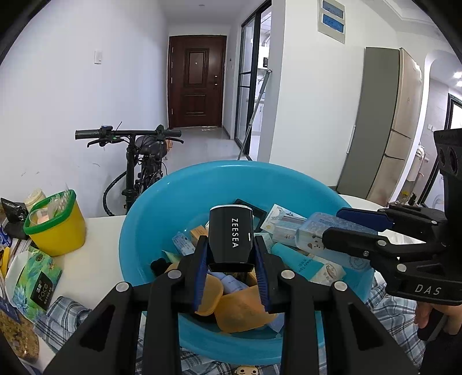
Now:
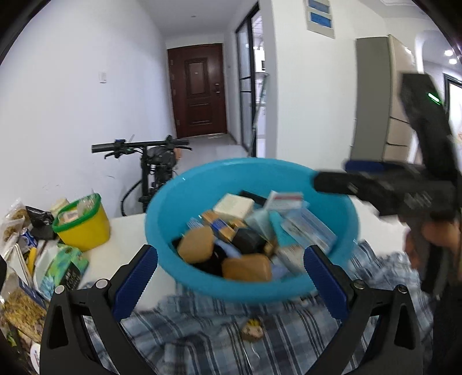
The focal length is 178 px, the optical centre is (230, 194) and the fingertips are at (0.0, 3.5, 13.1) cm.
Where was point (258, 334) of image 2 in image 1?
[252, 374]
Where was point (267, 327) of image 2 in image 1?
[264, 371]
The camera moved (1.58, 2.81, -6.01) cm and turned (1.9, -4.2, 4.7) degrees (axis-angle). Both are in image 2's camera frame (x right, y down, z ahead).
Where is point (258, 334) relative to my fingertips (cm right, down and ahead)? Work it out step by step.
In image 1: (252, 374)
Lens distortion: too large to triangulate
Estimated depth ≈ 16.7 cm
Right of the camera ≈ 3.4 cm
Down from the camera ≈ 17.2 cm
From the fingertips = (right, down, depth) − fingertips = (3.4, 17.2, 16.7) − (0.0, 3.5, 13.1) = (3.4, 13.7, 3.6) cm
Between the fingers? no
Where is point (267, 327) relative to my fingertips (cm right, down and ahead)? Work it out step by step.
In image 1: (264, 371)
Lens distortion: too large to triangulate
Estimated depth ≈ 18.6 cm
Right of the camera ≈ 5.0 cm
Down from the camera ≈ 17.9 cm
From the fingertips = (right, down, depth) − fingertips = (5.0, 17.9, 18.6) − (0.0, 3.5, 13.1) = (5.0, 14.4, 5.5) cm
Between the fingers? no
